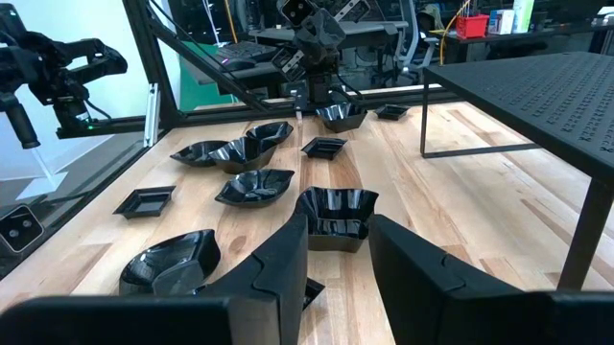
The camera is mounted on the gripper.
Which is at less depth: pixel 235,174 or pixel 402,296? pixel 402,296
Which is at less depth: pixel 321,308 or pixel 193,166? pixel 321,308
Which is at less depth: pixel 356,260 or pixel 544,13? pixel 356,260
